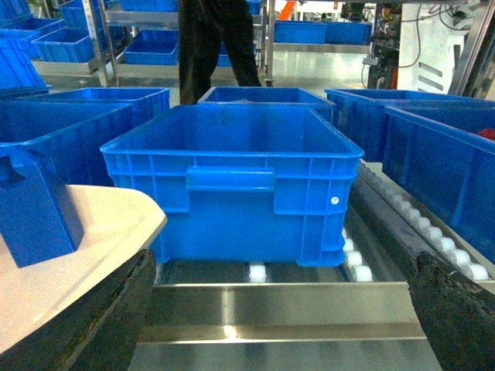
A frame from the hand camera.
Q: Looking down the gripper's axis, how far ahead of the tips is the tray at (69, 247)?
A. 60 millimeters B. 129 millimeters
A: B
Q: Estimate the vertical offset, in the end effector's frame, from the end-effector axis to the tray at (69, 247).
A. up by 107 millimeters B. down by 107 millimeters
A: B
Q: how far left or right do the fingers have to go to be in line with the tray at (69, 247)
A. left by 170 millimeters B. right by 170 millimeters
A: A
